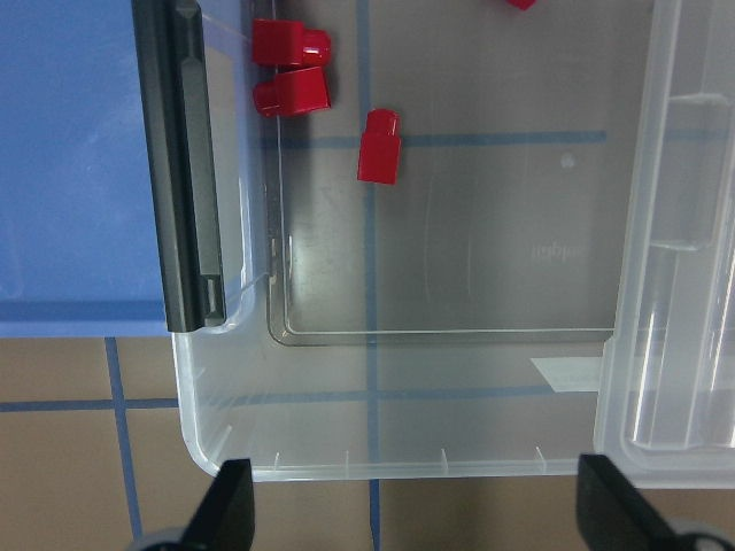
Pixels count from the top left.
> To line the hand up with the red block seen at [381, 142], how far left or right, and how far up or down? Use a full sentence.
The alignment correction needed for the red block seen at [381, 142] in the gripper's own frame is 6 mm to the left and 133 mm up.
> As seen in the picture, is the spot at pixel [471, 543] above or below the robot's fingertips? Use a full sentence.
In the picture, the spot at pixel [471, 543] is below the robot's fingertips.
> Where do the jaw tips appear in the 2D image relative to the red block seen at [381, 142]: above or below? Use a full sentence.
The jaw tips appear below the red block seen at [381, 142] in the 2D image.
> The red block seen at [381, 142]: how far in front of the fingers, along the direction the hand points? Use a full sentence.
Depth-wise, along the approach, the red block seen at [381, 142] lies in front of the fingers by 274 mm.
